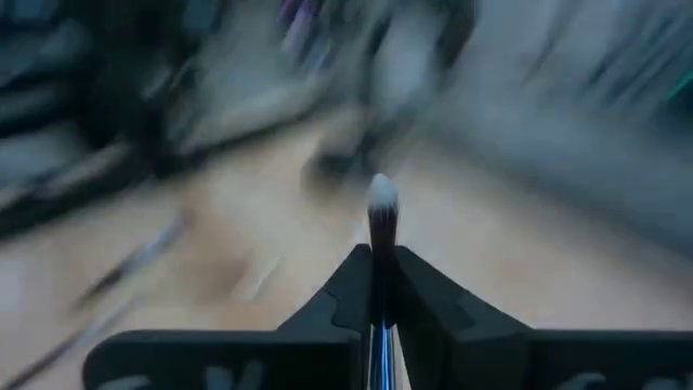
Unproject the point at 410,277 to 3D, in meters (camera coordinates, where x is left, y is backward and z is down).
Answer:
(-0.015, -0.081, 0.019)

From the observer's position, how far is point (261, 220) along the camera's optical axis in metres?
0.516

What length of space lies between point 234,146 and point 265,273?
348 millimetres

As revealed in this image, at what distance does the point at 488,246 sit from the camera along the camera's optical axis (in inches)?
17.34

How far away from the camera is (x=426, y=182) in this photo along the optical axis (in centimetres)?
56.5

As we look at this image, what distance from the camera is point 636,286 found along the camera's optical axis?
375 mm

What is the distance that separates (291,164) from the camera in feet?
2.114

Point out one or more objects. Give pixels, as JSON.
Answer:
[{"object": "slim brush", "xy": [381, 234]}]

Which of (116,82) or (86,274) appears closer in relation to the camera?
(86,274)

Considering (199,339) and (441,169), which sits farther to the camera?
(441,169)

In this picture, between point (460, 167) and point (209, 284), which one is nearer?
point (209, 284)

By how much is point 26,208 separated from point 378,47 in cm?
53.7

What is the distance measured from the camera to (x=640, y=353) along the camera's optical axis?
0.116 feet

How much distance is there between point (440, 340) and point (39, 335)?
0.489 m

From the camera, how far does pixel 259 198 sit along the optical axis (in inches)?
22.08

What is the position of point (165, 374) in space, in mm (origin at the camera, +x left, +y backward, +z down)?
(19, -36, 19)

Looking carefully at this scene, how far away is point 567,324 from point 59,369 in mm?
506

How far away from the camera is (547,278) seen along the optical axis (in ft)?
1.290
